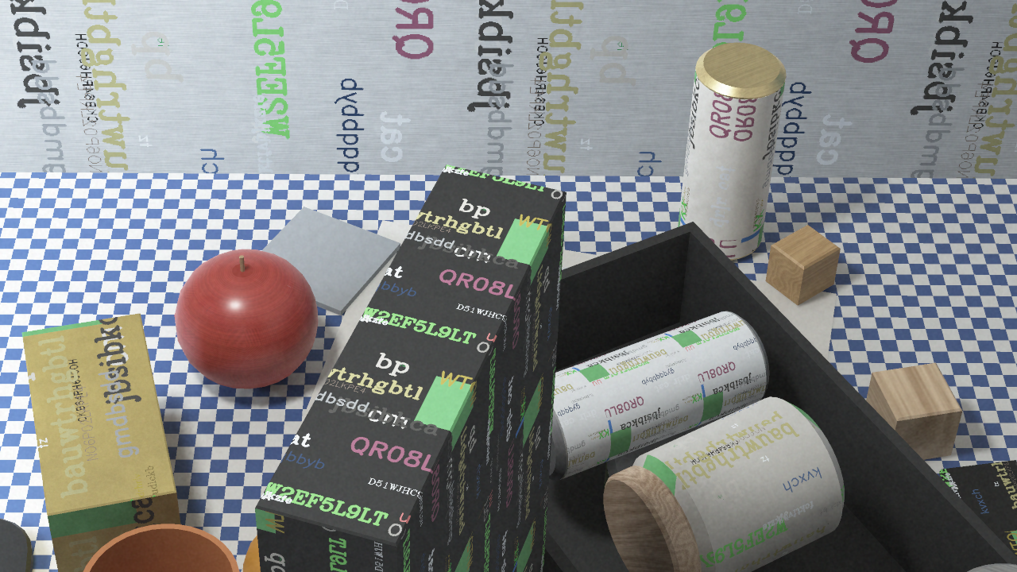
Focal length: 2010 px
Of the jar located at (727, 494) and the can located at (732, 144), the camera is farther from the can.
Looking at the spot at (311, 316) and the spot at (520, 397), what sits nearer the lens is the spot at (520, 397).
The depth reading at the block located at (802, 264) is 119.9 cm.
